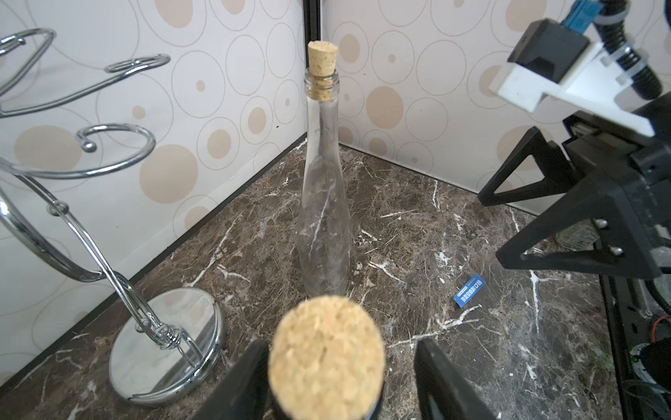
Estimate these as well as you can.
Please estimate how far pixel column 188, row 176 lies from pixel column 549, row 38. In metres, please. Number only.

0.542

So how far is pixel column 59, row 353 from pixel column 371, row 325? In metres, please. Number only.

0.505

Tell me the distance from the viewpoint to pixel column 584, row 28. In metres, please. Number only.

0.141

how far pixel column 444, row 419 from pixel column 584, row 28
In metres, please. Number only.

0.201

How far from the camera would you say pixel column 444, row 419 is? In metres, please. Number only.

0.073

